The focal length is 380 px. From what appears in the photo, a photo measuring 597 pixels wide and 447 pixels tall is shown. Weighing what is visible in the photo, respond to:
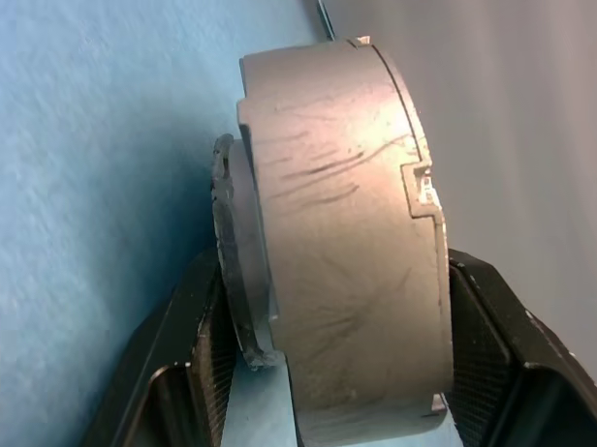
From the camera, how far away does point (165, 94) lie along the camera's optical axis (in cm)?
11.3

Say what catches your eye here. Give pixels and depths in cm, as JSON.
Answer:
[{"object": "motor housing", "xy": [343, 251], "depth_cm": 6.3}]

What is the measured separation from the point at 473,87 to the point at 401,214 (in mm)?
420

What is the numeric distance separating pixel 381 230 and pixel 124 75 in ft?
0.264

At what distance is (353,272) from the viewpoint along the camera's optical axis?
0.205 feet

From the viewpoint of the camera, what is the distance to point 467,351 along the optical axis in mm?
73

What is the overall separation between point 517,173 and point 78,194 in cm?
47.4

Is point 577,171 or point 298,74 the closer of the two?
point 298,74

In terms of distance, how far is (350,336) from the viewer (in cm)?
6.4

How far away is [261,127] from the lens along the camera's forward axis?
0.223 feet

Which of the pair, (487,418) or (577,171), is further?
(577,171)

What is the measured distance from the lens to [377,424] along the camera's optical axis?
0.240 feet

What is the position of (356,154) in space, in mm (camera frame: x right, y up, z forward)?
(10, 12, 67)

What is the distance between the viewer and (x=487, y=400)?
66 mm

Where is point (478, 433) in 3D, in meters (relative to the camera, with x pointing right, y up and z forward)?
(0.034, -0.040, 0.070)

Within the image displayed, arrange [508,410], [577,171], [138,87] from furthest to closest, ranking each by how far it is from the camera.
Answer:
[577,171] → [138,87] → [508,410]

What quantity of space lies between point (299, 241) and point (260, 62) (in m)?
0.041

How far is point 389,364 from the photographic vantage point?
0.066 metres
